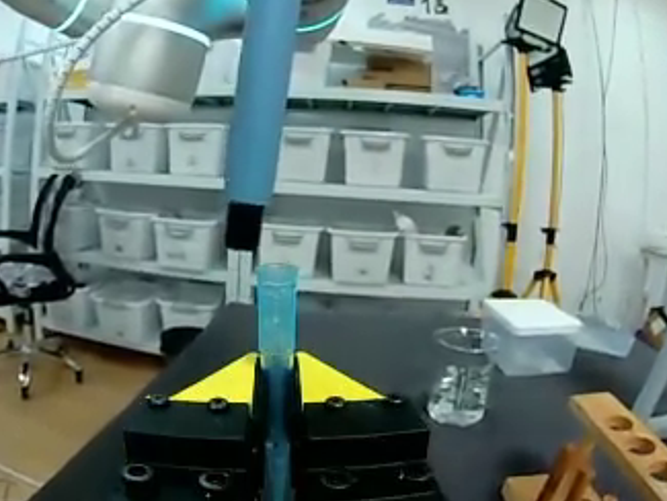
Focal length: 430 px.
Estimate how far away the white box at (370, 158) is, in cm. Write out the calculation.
Actual span ≈ 24.7 cm
Opposite edges: (346, 157), (403, 160)
Apparent span = sqrt((403 - 346)^2 + (160 - 157)^2) = 57 px
Depth = focal length * actual span / apparent span = 430 * 24.7 / 57 = 186.3 cm
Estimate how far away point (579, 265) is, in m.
2.099
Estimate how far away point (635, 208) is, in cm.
203.4
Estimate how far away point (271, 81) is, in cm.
8.3
